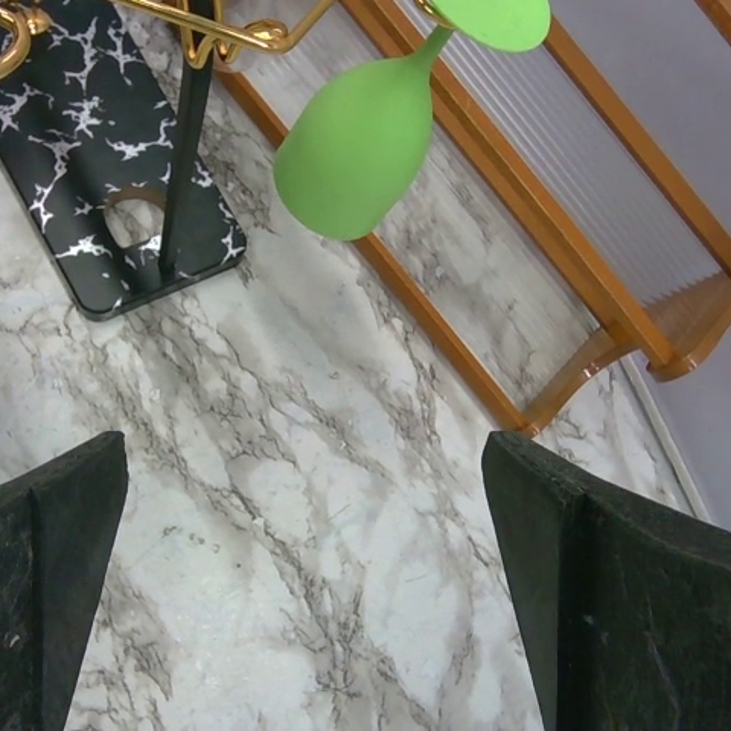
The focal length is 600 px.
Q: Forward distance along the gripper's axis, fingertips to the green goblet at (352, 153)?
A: Estimated 22cm.
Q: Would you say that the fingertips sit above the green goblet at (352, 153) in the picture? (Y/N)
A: N.
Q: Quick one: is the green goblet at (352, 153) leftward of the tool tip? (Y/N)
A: N
